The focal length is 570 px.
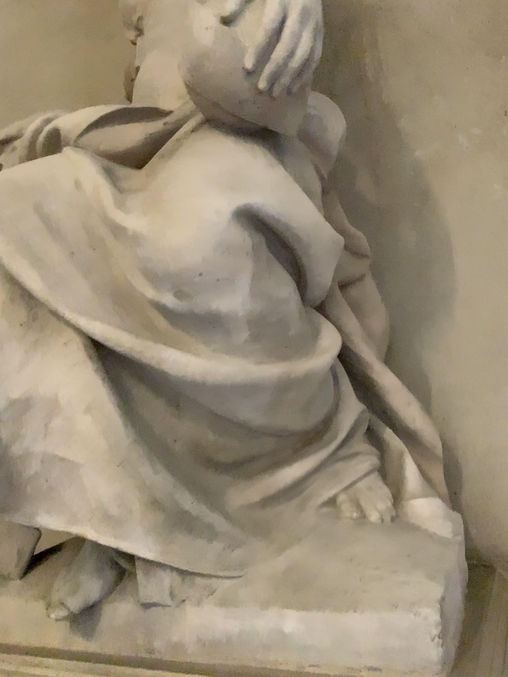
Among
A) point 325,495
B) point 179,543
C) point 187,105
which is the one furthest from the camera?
point 187,105

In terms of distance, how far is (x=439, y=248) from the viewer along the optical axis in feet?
6.85

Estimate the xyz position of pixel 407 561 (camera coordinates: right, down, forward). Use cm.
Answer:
(35, 51, 131)

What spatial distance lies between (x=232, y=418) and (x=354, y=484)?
0.45m

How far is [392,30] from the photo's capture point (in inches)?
88.9

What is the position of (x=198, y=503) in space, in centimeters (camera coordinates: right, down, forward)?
(-14, 41, 142)

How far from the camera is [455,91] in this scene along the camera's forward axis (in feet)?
6.75

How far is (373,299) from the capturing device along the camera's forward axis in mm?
2067

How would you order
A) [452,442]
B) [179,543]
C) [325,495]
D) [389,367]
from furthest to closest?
[389,367] > [452,442] > [325,495] > [179,543]

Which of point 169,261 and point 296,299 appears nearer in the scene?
point 169,261

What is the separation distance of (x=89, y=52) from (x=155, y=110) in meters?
1.57

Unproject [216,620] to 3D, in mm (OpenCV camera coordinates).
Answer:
(-87, 663, 1343)

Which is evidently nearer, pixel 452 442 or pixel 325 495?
pixel 325 495

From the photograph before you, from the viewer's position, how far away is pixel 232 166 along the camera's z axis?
135 cm

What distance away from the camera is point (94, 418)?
1.35 metres

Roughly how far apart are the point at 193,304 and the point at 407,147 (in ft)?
4.38

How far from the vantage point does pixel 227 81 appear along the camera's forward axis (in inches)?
51.8

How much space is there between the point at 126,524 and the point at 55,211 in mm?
799

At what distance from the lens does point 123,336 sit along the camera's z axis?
51.3 inches

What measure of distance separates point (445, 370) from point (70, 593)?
141 cm

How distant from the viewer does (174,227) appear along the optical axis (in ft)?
4.04

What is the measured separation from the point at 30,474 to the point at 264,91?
1.05 metres
